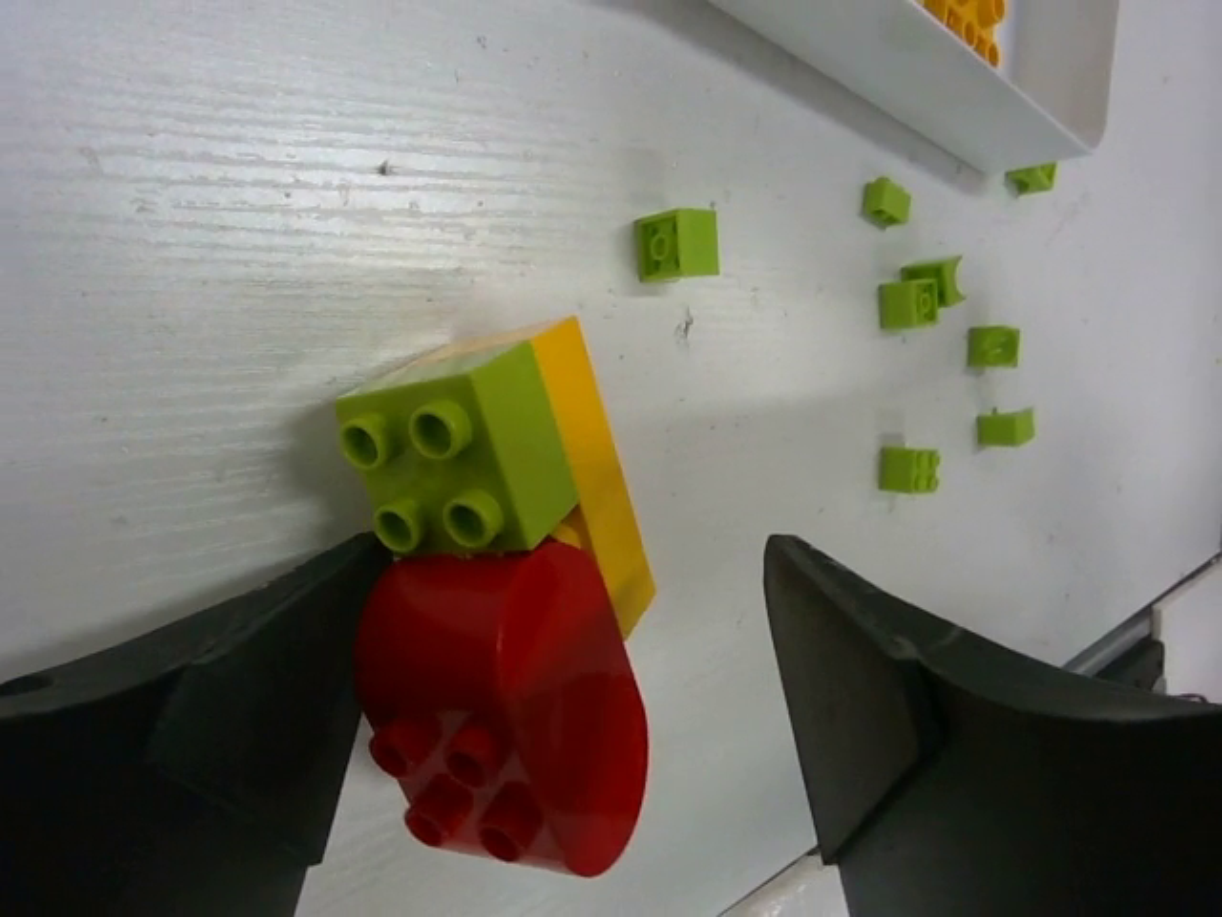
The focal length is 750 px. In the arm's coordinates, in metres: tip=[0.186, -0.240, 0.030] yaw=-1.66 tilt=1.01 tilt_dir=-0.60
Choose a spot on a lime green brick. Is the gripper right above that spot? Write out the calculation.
Lime green brick: pixel (1012, 428)
Going straight down, the gripper lands at: (585, 550)
Offset right in the picture ≈ 0.224 m
Offset up in the picture ≈ 0.022 m
Picture right, in the arm's axes = (cos(yaw), sin(yaw)) = (cos(-1.66), sin(-1.66)) = (-0.089, -0.996)
Picture up, in the arm's axes = (-sin(yaw), cos(yaw)) = (0.996, -0.089)
Move = offset right × picture right + offset up × picture up = 0.224 × (-0.089, -0.996) + 0.022 × (0.996, -0.089) = (0.002, -0.225) m
New position = tip + move = (0.186, -0.240) + (0.002, -0.225) = (0.188, -0.465) m
Length of the move = √(0.002² + (-0.225)²) = 0.225 m
Lined up (within 0.02 m)? 0.225 ≥ 0.02, so no
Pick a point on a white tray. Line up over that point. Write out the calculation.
White tray: pixel (1020, 104)
Going straight down, the gripper lands at: (585, 550)
Offset right in the picture ≈ 0.160 m
Offset up in the picture ≈ 0.124 m
Picture right, in the arm's axes = (cos(yaw), sin(yaw)) = (cos(-1.66), sin(-1.66)) = (-0.089, -0.996)
Picture up, in the arm's axes = (-sin(yaw), cos(yaw)) = (0.996, -0.089)
Move = offset right × picture right + offset up × picture up = 0.160 × (-0.089, -0.996) + 0.124 × (0.996, -0.089) = (0.109, -0.170) m
New position = tip + move = (0.186, -0.240) + (0.109, -0.170) = (0.295, -0.410) m
Length of the move = √(0.109² + (-0.170)²) = 0.202 m
Lined up before moving (within 0.02 m)? 0.202 ≥ 0.02, so no
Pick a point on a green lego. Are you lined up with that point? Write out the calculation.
Green lego: pixel (451, 438)
Going straight down, the gripper lands at: (585, 550)
Offset right in the picture ≈ -0.035 m
Offset up in the picture ≈ 0.023 m
Picture right, in the arm's axes = (cos(yaw), sin(yaw)) = (cos(-1.66), sin(-1.66)) = (-0.089, -0.996)
Picture up, in the arm's axes = (-sin(yaw), cos(yaw)) = (0.996, -0.089)
Move = offset right × picture right + offset up × picture up = -0.035 × (-0.089, -0.996) + 0.023 × (0.996, -0.089) = (0.026, 0.033) m
New position = tip + move = (0.186, -0.240) + (0.026, 0.033) = (0.212, -0.207) m
Length of the move = √(0.026² + 0.033²) = 0.042 m
Lined up (within 0.02 m)? 0.042 ≥ 0.02, so no
